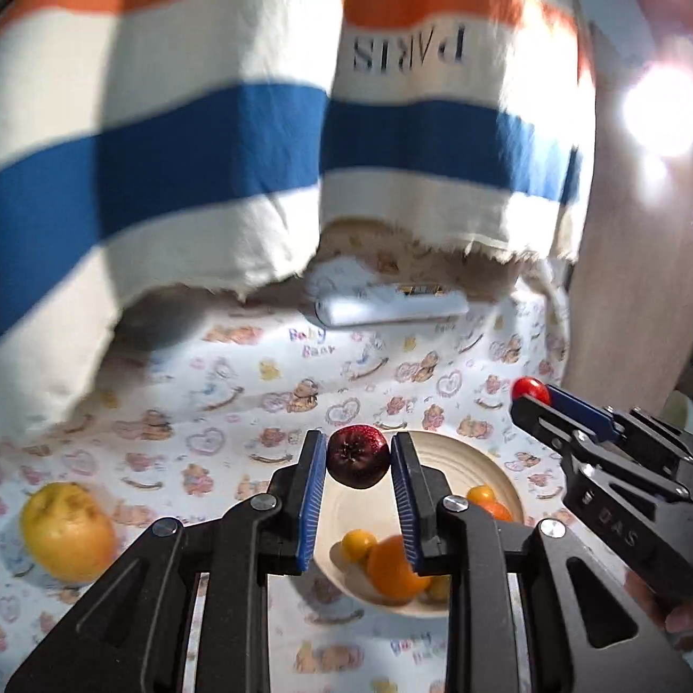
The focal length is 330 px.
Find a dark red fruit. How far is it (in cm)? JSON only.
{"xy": [358, 462], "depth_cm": 11.6}
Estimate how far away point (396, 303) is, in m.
0.273
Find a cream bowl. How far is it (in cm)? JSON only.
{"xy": [462, 453], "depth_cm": 31.4}
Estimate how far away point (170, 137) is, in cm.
12.2
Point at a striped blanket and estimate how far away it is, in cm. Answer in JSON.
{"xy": [142, 159], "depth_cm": 12.4}
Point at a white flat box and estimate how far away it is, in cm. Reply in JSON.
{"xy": [391, 308], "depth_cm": 27.2}
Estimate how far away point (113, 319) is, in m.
0.148
